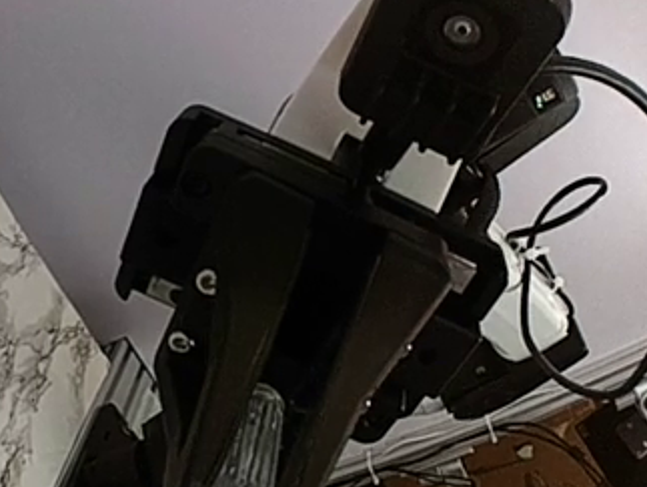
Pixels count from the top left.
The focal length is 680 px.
the spot at pixel 43,127 camera depth (cm): 67.3
the spot at pixel 203,259 depth (from camera) (cm): 15.9
the spot at pixel 25,289 depth from viewpoint (cm): 62.6
the spot at pixel 85,449 z-depth (cm): 60.6
